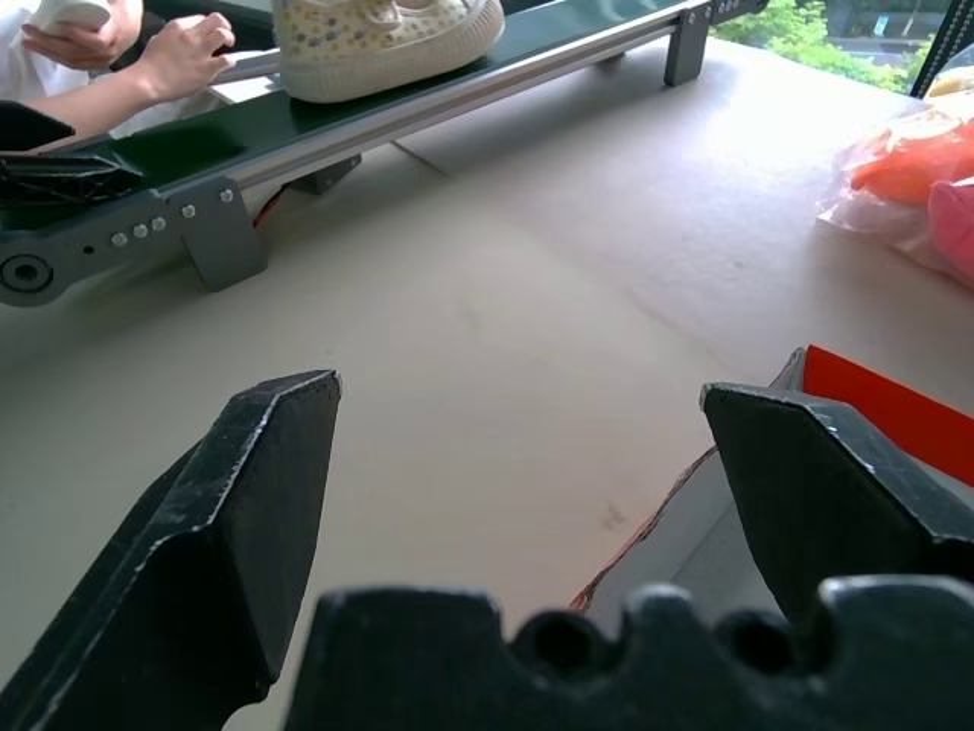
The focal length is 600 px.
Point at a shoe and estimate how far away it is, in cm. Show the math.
Location: (346, 49)
Edge pixels: (282, 51), (486, 51)
Apparent span = 486 - 282 = 204 px
Physical span ~ 12.4 cm
Depth = focal length * physical span / apparent span = 600 * 12.4 / 204 = 36.5 cm
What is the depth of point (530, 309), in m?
0.331
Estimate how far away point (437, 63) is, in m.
0.363
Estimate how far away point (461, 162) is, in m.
0.454
